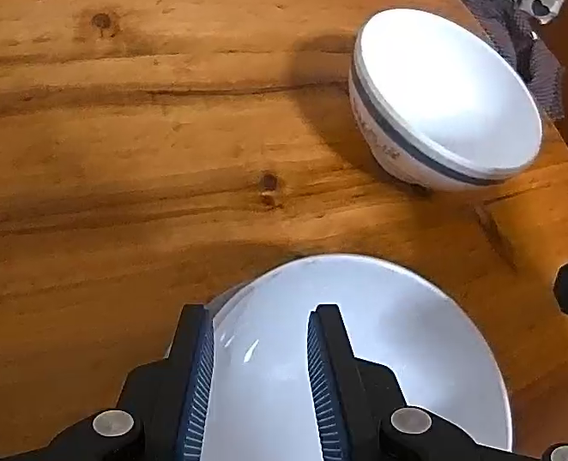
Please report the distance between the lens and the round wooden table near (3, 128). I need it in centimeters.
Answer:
roughly 22.2 centimeters
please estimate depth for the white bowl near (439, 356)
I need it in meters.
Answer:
roughly 0.174 meters
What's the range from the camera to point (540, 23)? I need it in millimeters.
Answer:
roughly 885 millimeters
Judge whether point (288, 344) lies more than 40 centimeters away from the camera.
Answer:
no
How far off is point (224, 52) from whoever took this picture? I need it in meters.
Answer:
roughly 0.294 meters
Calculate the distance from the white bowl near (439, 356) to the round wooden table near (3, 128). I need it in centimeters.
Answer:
roughly 21.4 centimeters
